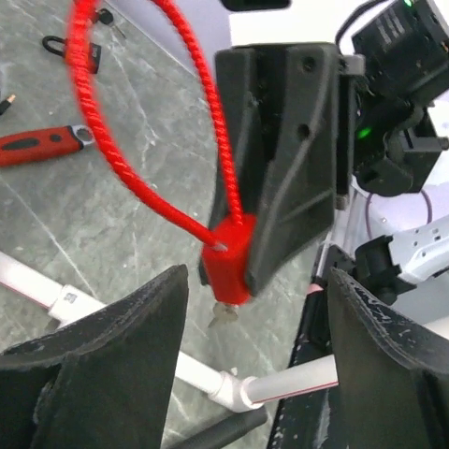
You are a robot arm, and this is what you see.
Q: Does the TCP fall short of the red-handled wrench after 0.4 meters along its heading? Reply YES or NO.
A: NO.
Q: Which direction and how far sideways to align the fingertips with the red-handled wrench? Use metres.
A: 0.265 meters to the left.
